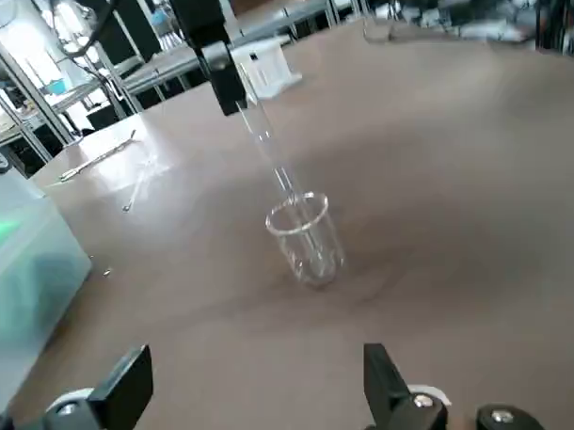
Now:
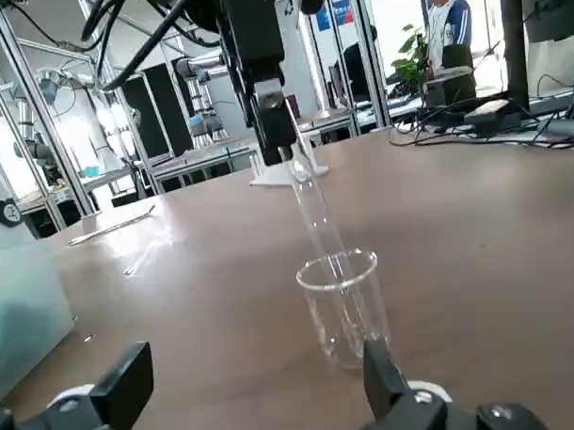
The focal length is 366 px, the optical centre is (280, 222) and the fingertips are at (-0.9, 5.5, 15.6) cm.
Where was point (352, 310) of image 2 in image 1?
[314, 242]
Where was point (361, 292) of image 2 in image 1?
[319, 229]
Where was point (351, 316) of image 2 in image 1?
[314, 246]
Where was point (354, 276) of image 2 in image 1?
[312, 218]
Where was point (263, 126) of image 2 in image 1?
[215, 83]
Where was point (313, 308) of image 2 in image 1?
[283, 245]
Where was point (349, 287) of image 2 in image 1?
[308, 229]
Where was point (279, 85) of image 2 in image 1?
[223, 46]
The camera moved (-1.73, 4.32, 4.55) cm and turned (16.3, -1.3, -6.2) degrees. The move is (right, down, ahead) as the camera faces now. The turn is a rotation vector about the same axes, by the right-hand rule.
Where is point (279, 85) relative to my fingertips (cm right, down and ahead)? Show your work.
In image 1: (223, 46)
Lens distortion: small
Without the rotation = (223, 46) rotated by (-16.3, 1.3, 6.2) degrees = (248, 158)
Shift in y = 158 − 85 = 73 px
Pixels from centre = 158 − 222 = -64 px
Depth = (focal length × move down − pixels from centre × move ahead) / shift = (366 × 4.32 − (-64) × 4.55) / 73 = (1581.12 − (-291.2)) / 73 = 1872.32 / 73 = 25.6 cm
Right of the camera = (x − centre x) × depth / focal length = (279 − 280) × 25.6 / 366 = -0.1 cm
Down from the camera = (y − centre y) × depth / focal length = (85 − 222) × 25.6 / 366 = -9.6 cm
From the fingertips = (right, down, depth) − fingertips = (-0.1, -9.6, 25.6) − (-0.9, 5.5, 15.6) = (0.8, -15.1, 10.0) cm
Between the fingers? no
